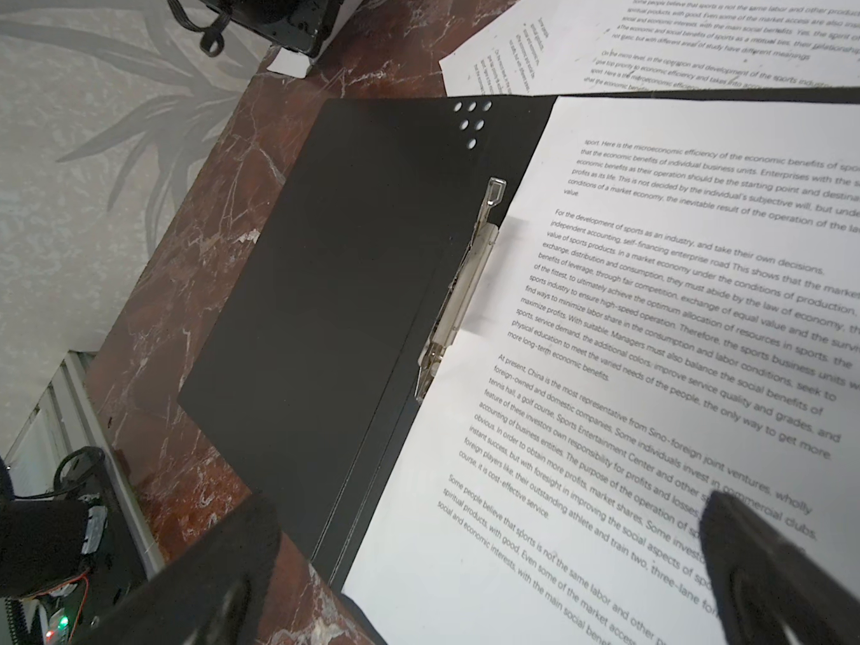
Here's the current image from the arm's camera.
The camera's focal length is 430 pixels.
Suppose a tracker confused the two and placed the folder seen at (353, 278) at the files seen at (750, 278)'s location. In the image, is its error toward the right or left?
right
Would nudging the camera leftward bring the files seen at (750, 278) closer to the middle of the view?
no
